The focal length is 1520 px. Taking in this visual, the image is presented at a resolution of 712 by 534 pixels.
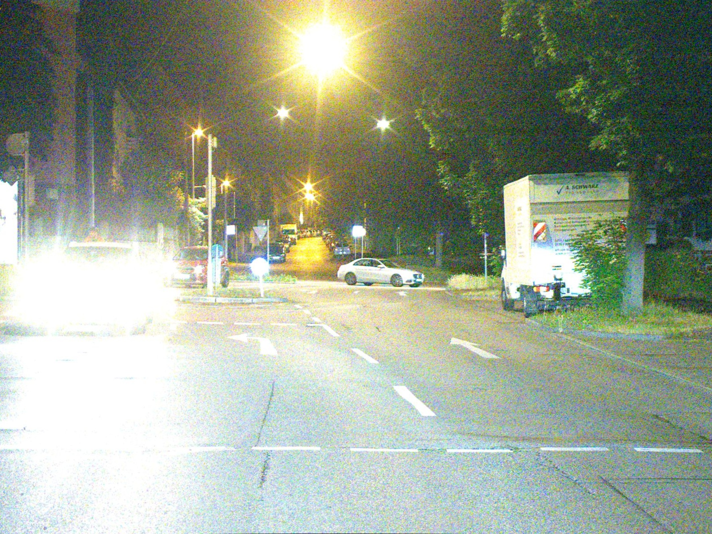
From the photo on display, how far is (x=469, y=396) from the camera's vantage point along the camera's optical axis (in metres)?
16.0

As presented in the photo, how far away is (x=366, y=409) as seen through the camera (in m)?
14.6

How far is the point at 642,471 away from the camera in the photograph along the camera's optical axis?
10.7 m

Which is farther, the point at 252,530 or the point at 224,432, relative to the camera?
the point at 224,432

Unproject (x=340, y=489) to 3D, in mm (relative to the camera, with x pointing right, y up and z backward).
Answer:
(-97, -1400, -9653)

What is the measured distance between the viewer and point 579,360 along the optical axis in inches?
839

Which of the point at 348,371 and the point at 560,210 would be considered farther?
the point at 560,210

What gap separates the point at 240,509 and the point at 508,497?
1.71 meters

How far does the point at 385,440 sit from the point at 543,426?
1.73 m

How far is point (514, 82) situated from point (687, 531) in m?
34.5

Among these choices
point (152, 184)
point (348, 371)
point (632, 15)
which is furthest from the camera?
point (152, 184)

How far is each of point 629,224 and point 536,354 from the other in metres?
8.06

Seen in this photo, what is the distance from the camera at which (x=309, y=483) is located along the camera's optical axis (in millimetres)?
9831

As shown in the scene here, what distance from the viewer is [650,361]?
68.5 ft

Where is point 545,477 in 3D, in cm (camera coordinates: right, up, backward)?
(128, -141, -1032)

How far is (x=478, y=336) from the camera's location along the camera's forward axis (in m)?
27.1

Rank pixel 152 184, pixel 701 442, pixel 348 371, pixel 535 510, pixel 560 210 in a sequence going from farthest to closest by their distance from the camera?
pixel 152 184 > pixel 560 210 > pixel 348 371 > pixel 701 442 > pixel 535 510

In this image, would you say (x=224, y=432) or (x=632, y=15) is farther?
(x=632, y=15)

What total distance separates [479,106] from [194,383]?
2759 centimetres

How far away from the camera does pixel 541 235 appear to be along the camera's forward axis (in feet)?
104

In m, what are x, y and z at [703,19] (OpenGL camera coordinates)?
(6.43, 4.55, -28.37)

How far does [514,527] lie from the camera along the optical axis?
8.43 meters

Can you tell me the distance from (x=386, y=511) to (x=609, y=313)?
21.3 metres
